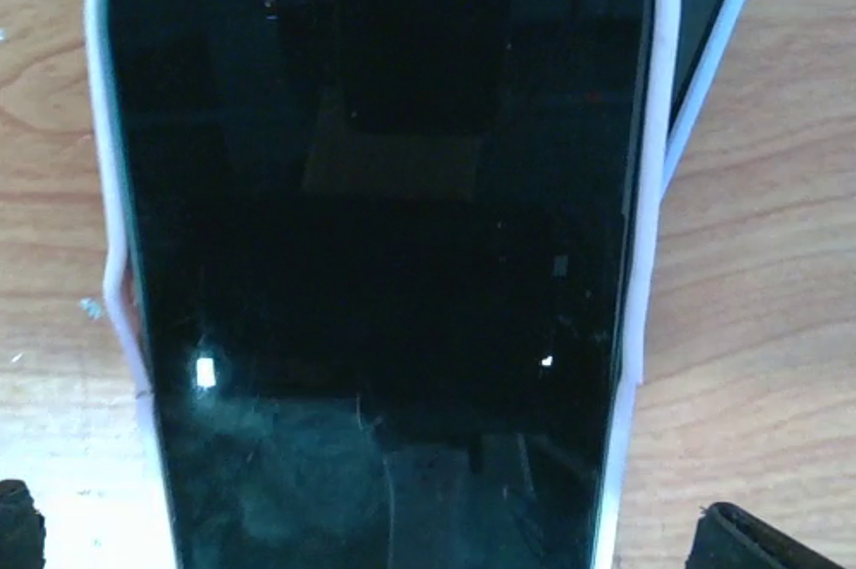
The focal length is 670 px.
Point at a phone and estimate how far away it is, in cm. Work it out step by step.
Location: (383, 103)
Edge pixels: (105, 296), (647, 296)
Apparent size = 647 − 105 = 542 px
Actual size ≈ 7.7 cm
Depth = focal length × actual size ÷ apparent size = 670 × 7.7 ÷ 542 = 9.5 cm
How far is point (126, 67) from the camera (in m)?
0.087
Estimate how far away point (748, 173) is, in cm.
11.6
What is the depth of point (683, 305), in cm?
12.1
